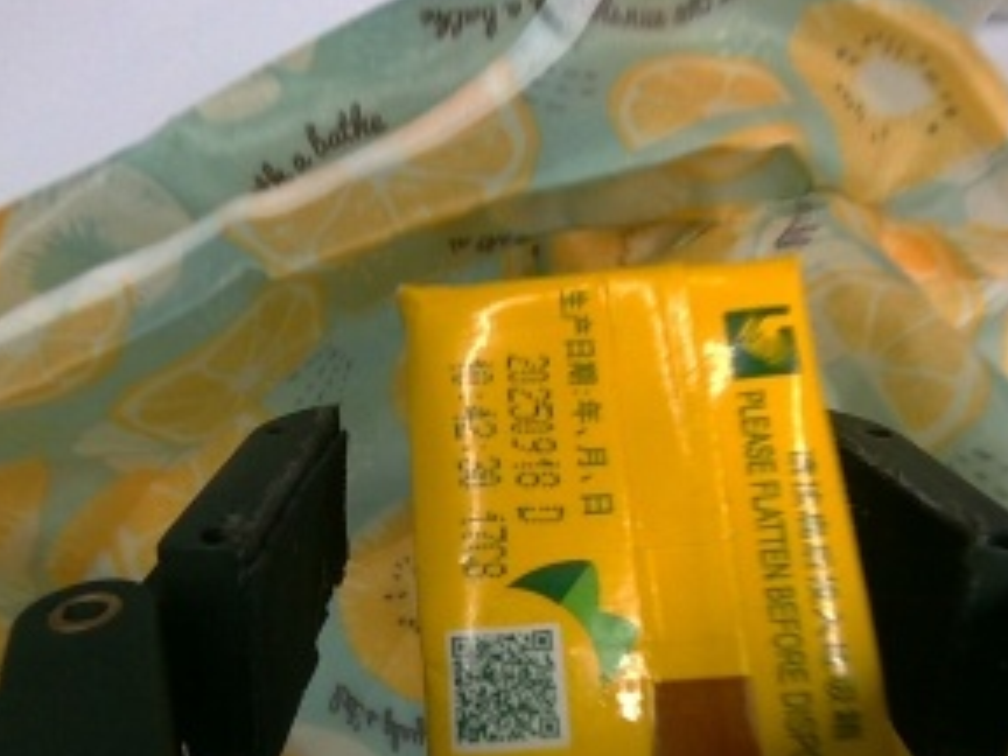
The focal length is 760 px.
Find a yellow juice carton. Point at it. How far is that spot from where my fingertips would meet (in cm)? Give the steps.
Where the fingertips would meet: pixel (565, 463), depth ≈ 11.4 cm
Yellow juice carton: pixel (652, 677), depth ≈ 6.3 cm
Forward = object depth - fingertip depth = 6.3 - 11.4 = -5.1 cm
Right of the fingertips ≈ 0.3 cm
Down from the fingertips ≈ 1.5 cm
Straight-line distance = √(forward² + right² + down²) = √((-5.1)² + 0.3² + 1.5²) = 5.3 cm
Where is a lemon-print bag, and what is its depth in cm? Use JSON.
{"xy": [509, 134], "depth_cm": 12.3}
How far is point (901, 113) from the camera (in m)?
0.15
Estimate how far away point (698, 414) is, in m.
0.07
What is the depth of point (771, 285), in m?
0.07
